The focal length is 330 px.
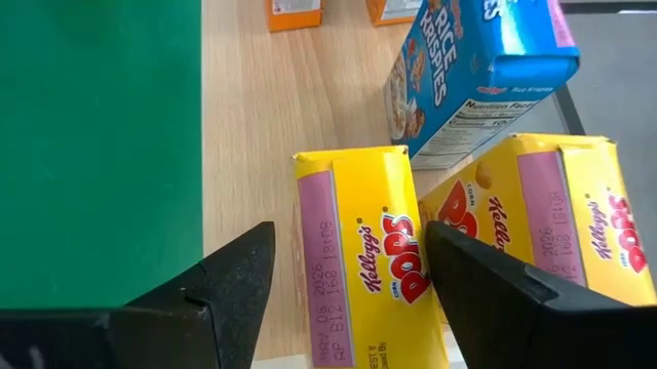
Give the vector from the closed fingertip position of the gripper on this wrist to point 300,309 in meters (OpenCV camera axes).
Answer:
(-0.028, 0.060, 0.102)

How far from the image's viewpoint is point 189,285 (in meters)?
0.065

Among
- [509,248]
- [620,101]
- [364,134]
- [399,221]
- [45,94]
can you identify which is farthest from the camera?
[620,101]

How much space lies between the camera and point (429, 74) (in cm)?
18.2

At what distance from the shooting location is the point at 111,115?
38.6 cm

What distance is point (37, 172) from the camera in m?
0.358

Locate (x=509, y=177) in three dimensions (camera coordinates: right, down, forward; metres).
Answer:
(0.067, -0.002, 0.123)

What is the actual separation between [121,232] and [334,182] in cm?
33.3

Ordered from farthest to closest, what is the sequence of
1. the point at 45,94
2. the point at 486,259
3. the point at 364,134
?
the point at 45,94
the point at 364,134
the point at 486,259

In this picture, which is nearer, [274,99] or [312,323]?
[312,323]

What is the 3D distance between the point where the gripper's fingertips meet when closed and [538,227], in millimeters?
59

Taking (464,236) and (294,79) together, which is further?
(294,79)

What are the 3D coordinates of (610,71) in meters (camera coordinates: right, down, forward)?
(1.343, -0.541, 1.581)

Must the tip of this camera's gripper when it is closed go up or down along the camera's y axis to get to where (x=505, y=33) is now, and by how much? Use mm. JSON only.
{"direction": "up", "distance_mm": 78}

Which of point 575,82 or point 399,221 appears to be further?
point 575,82

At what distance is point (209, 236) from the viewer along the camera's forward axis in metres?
0.216

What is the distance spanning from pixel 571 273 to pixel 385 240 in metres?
0.059

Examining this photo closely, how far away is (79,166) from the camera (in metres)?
0.364

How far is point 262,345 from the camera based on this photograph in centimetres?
20.0

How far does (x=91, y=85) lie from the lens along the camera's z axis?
0.394 metres

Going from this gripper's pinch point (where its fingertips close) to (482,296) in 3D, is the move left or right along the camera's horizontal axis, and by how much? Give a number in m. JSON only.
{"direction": "right", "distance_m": 0.025}

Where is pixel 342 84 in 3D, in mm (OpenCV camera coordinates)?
(11, -77, 260)

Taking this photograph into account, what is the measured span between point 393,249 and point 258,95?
7.41 inches

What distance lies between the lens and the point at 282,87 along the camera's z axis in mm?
254

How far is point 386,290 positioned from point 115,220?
1.157ft

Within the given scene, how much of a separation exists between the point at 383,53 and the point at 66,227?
35.8cm

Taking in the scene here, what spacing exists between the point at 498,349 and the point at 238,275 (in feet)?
0.191
